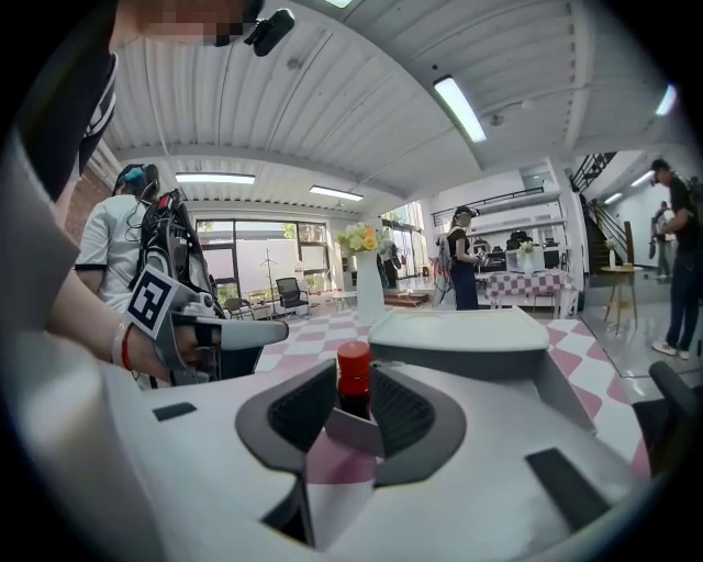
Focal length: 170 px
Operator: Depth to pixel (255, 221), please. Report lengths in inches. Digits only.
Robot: 152.0
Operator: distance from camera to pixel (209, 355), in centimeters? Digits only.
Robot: 15.1
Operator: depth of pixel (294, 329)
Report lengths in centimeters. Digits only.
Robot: 53.6
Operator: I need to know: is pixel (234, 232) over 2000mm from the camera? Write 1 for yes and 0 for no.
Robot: 1
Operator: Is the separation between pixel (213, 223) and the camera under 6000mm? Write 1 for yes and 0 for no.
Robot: 1
